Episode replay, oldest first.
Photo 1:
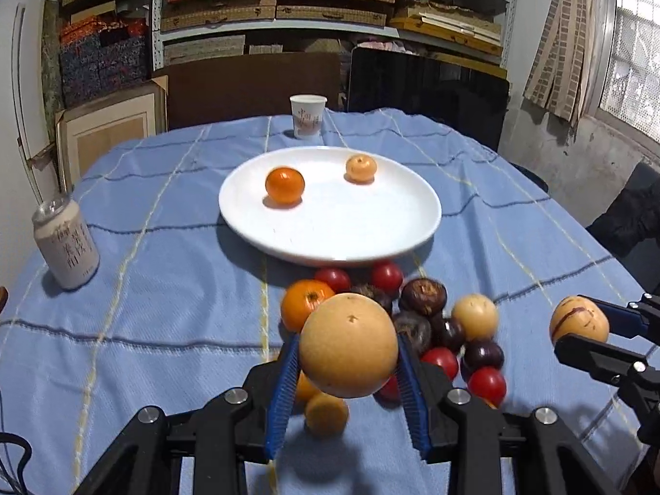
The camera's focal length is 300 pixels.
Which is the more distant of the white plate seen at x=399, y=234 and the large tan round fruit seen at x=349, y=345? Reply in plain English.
Of the white plate seen at x=399, y=234 and the large tan round fruit seen at x=349, y=345, the more distant from the viewpoint is the white plate.
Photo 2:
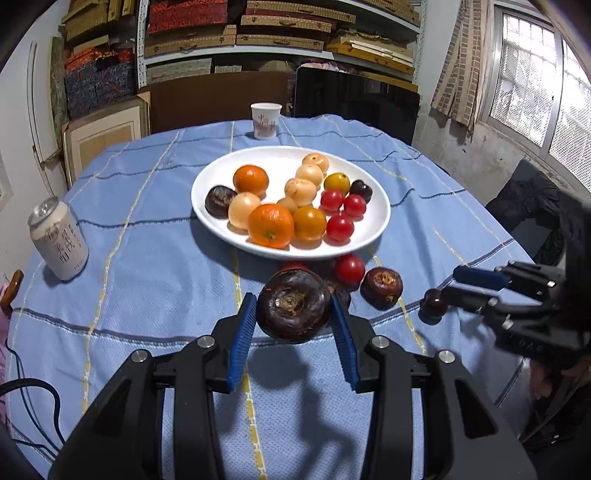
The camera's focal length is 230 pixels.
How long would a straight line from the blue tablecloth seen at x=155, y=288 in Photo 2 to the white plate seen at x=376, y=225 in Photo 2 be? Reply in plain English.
The blue tablecloth seen at x=155, y=288 in Photo 2 and the white plate seen at x=376, y=225 in Photo 2 are 251 mm apart.
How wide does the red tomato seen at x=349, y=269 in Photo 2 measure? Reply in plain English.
Side to side, the width of the red tomato seen at x=349, y=269 in Photo 2 is about 29 mm.
